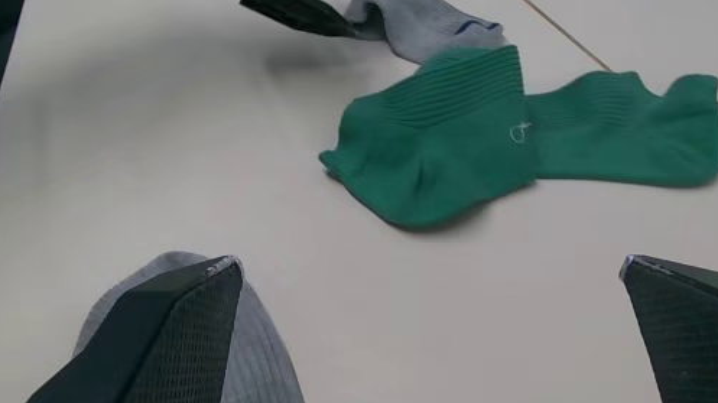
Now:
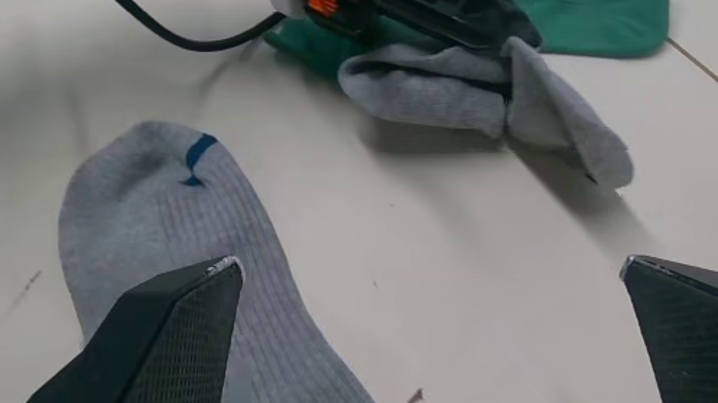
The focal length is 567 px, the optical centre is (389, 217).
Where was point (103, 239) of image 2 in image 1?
hidden
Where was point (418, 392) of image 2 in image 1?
out of view
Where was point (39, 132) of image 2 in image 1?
[69, 246]
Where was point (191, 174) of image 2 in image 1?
hidden
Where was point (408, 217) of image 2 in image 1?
[442, 368]
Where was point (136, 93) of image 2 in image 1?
[169, 208]
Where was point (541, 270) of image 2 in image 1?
out of view
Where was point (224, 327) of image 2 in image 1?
on the gripper
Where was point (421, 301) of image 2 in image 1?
out of view
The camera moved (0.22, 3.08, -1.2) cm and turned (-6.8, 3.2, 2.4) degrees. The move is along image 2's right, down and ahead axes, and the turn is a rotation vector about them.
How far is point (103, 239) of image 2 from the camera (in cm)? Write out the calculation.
Same point in image 1: hidden, so can't triangulate
Estimated depth: about 22.4 cm
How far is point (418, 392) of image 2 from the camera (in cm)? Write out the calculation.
Same point in image 1: out of view, so can't triangulate
Estimated depth: about 18.4 cm
